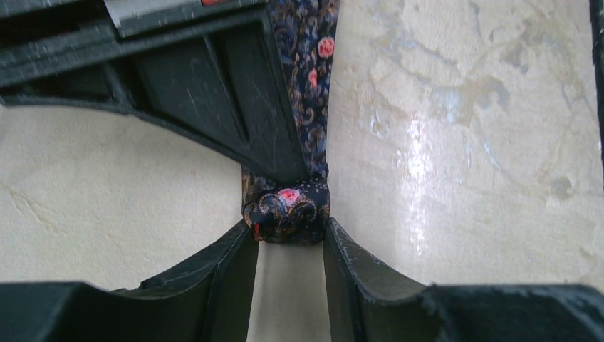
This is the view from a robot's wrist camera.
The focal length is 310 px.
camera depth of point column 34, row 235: 167 millimeters
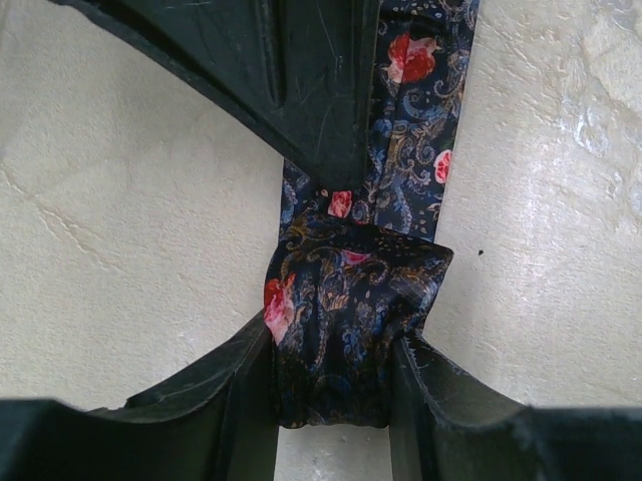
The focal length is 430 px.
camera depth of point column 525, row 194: 155 millimeters
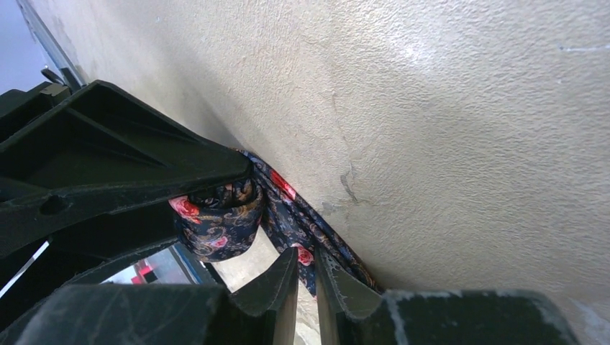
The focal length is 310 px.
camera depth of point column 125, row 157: 136 millimeters
